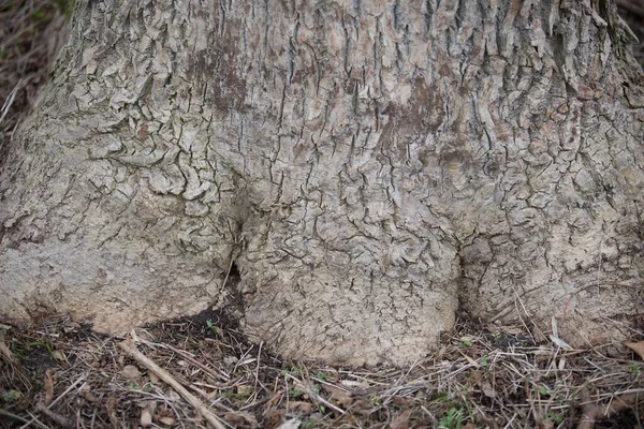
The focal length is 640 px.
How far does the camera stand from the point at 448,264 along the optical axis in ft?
7.75

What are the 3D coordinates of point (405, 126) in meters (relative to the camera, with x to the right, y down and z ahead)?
(0.28, -0.30, 2.16)

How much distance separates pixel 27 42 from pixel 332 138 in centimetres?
310

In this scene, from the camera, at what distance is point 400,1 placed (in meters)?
2.01

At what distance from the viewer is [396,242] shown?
2.29m

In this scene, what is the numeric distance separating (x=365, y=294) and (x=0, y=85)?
113 inches

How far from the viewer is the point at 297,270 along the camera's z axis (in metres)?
2.34

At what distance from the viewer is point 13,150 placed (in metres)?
2.61

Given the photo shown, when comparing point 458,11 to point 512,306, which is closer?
point 458,11

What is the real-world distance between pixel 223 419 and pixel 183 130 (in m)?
1.00

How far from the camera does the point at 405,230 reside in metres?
2.28

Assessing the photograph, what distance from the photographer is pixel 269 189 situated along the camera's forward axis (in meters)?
2.30

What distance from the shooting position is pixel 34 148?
245 cm

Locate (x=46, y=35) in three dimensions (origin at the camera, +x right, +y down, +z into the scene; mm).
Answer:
(-1817, -1180, 4238)

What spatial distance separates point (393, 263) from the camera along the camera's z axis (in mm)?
2312

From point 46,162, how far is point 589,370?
2102 millimetres

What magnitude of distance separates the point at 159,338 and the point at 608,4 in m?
2.02

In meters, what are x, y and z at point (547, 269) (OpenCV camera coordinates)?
(0.83, 0.20, 2.36)

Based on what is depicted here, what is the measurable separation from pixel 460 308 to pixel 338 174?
2.41ft
